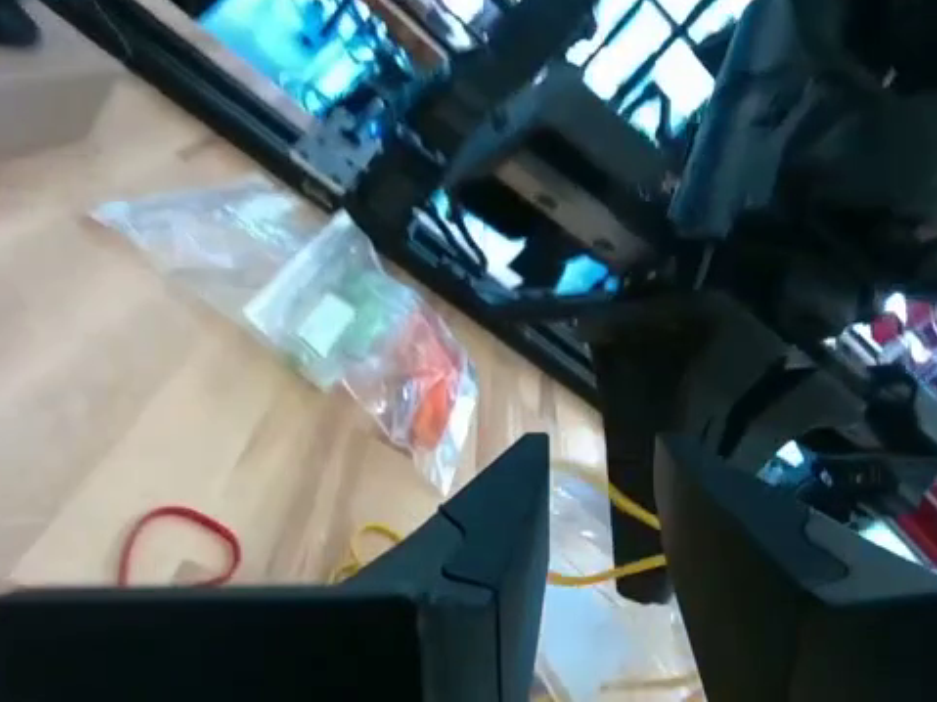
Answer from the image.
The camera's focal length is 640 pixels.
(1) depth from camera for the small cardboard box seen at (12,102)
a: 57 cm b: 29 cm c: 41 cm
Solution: b
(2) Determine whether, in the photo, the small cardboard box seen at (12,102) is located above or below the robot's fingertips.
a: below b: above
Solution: b
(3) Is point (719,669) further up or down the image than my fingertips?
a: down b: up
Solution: a
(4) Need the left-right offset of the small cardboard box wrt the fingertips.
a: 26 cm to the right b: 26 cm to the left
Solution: b
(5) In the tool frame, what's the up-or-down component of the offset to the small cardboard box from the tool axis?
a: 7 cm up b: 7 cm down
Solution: a
